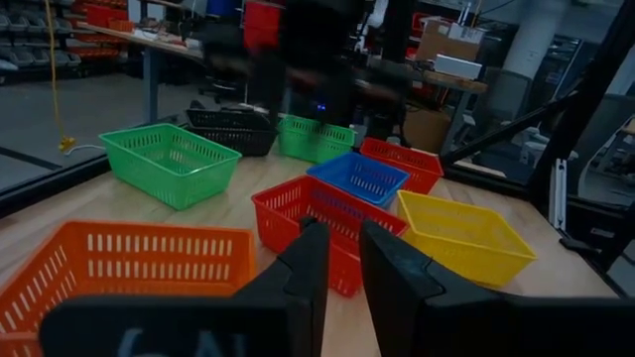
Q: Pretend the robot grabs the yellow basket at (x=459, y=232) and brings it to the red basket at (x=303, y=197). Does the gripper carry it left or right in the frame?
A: Left
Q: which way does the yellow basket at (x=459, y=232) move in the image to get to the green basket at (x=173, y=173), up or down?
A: Up
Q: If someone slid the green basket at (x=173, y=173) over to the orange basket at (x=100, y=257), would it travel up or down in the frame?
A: Down
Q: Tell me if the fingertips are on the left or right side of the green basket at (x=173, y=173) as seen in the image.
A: Right
